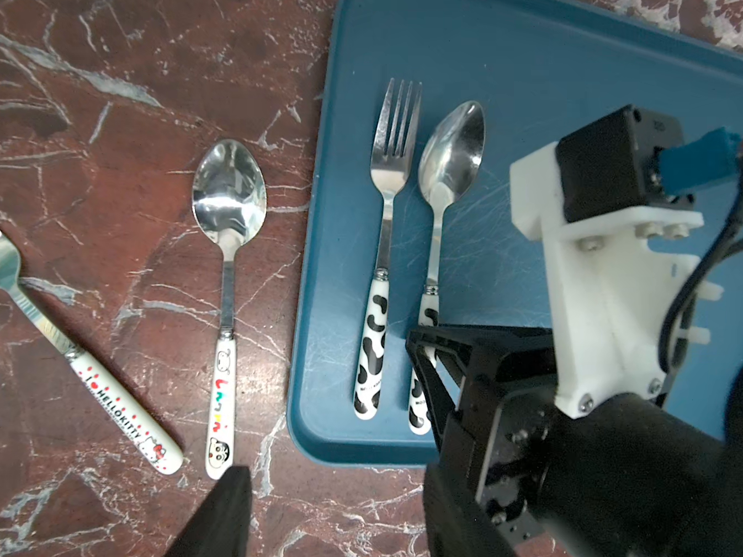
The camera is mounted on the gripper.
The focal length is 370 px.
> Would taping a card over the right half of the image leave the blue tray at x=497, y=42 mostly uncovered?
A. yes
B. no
B
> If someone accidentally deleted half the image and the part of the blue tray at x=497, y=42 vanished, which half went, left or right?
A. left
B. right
B
